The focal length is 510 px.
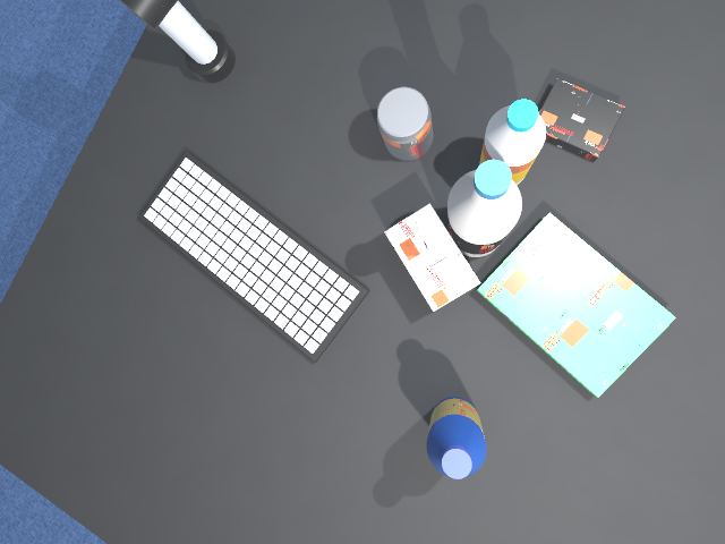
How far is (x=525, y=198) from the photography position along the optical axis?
706 millimetres

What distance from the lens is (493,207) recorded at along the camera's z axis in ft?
1.547

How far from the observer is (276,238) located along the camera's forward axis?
0.746 m

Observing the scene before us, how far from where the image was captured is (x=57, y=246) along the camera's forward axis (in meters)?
0.828

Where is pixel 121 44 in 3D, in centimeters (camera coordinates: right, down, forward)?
(-77.2, -72.8, 163.7)

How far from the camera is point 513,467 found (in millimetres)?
686

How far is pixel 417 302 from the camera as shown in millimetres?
723

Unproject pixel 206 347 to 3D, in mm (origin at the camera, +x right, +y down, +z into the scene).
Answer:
(-236, 114, 772)

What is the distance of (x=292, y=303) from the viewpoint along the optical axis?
2.415ft

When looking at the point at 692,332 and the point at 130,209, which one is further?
the point at 130,209

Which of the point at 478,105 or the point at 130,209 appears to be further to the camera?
the point at 130,209

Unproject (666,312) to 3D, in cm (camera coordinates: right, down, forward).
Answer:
(38.0, 5.0, 63.8)

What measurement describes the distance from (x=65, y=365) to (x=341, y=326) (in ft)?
1.497

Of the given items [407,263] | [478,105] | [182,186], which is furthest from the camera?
[182,186]

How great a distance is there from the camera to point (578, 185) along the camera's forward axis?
695 mm

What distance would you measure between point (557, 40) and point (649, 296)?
0.371 metres

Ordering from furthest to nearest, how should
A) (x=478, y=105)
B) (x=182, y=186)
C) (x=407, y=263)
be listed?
(x=182, y=186) > (x=478, y=105) > (x=407, y=263)

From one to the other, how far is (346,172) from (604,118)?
0.355 m

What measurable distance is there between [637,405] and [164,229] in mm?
710

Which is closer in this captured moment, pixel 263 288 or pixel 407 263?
pixel 407 263

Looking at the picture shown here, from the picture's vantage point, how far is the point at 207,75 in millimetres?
769

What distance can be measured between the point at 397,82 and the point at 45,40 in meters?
1.524

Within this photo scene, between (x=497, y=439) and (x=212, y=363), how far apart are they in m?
0.426
